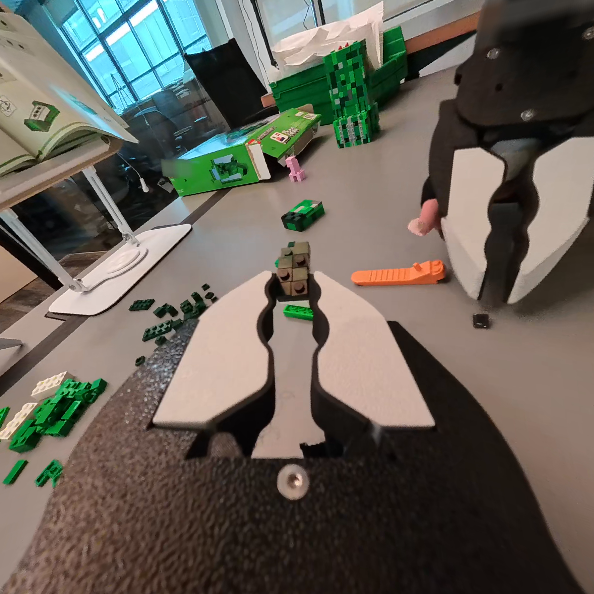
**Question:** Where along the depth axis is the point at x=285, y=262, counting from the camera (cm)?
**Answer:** I'd say 14 cm.

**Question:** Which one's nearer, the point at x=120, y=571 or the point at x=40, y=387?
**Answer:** I'd say the point at x=120, y=571.

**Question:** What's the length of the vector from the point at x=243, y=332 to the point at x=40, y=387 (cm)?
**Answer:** About 30 cm apart.

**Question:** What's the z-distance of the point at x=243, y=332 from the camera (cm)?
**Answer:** Close to 9 cm.

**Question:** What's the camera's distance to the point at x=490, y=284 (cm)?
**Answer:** Depth: 20 cm.

